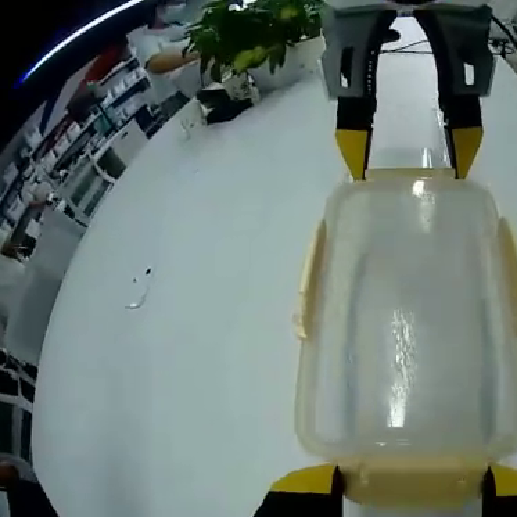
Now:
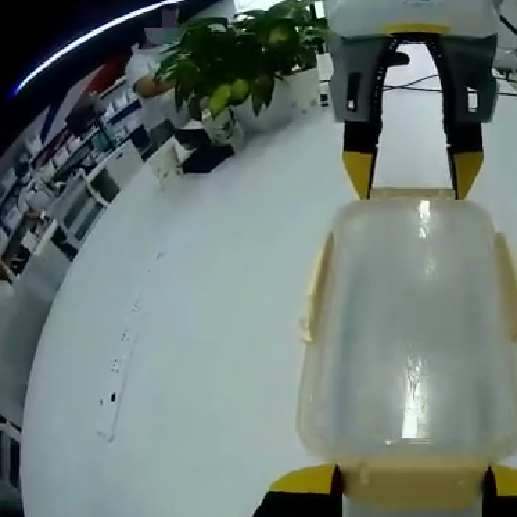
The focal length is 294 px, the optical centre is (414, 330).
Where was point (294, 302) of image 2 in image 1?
[308, 176]
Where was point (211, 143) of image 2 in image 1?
[230, 100]
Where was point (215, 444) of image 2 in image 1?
[237, 267]
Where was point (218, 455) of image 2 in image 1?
[238, 274]
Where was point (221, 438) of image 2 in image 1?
[242, 262]
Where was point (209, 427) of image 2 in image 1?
[234, 258]
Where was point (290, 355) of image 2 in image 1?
[303, 203]
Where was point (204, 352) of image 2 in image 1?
[236, 216]
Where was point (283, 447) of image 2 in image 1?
[292, 254]
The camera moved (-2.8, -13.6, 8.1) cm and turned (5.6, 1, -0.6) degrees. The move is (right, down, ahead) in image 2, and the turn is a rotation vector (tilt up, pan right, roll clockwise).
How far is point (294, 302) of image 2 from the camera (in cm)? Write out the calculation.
Same point in image 1: (308, 176)
Lens distortion: too large to triangulate
Depth by eye ≈ 24.5 cm
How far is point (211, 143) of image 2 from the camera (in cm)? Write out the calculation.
Same point in image 1: (230, 100)
Lens distortion: too large to triangulate
Depth by eye ≈ 42.3 cm
